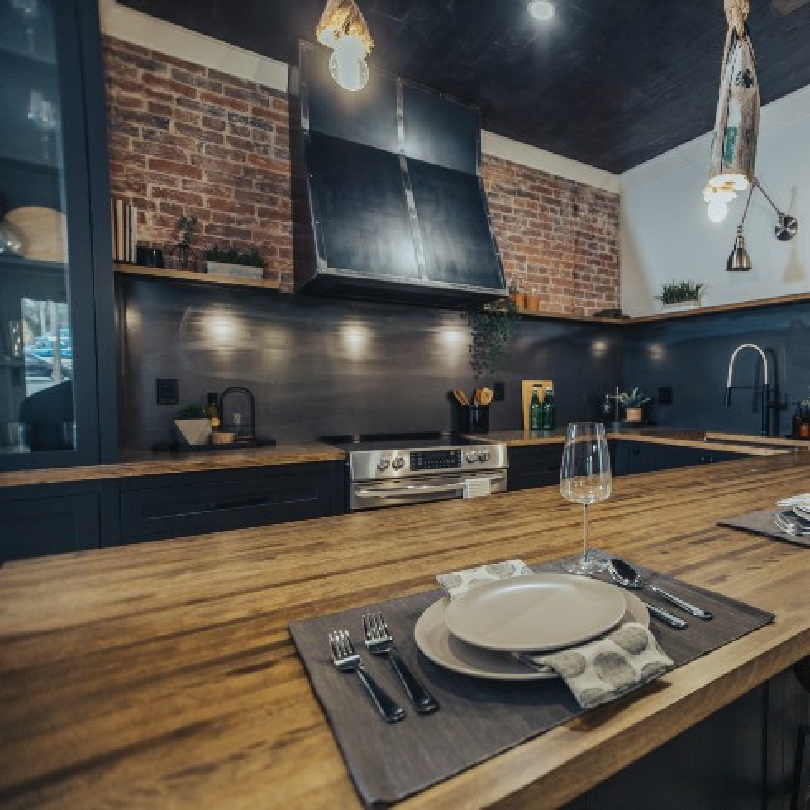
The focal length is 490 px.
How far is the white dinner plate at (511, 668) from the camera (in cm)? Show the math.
Edge pixels: (414, 630), (649, 625)
Real size ≈ 26.9 cm
Apparent size = √((649 − 414)² + (630 − 625)²) = 235 px
Distance from the camera = focal length × real size ÷ apparent size = 490 × 26.9 ÷ 235 = 56.1 cm
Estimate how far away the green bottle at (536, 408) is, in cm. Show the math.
Edge pixels: (535, 386), (535, 431)
Real size ≈ 32.6 cm
Apparent size = 431 − 386 = 45 px
Distance from the camera = focal length × real size ÷ apparent size = 490 × 32.6 ÷ 45 = 355.0 cm
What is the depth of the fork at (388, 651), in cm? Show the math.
Edge pixels: (364, 616), (427, 715)
Real size ≈ 13.6 cm
Apparent size = √((427 − 364)² + (715 − 616)²) = 117 px
Distance from the camera = focal length × real size ÷ apparent size = 490 × 13.6 ÷ 117 = 57.0 cm
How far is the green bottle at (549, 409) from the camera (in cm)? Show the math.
Edge pixels: (549, 388), (548, 431)
Real size ≈ 30.6 cm
Apparent size = √((549 − 548)² + (431 − 388)²) = 43 px
Distance from the camera = focal length × real size ÷ apparent size = 490 × 30.6 ÷ 43 = 348.7 cm
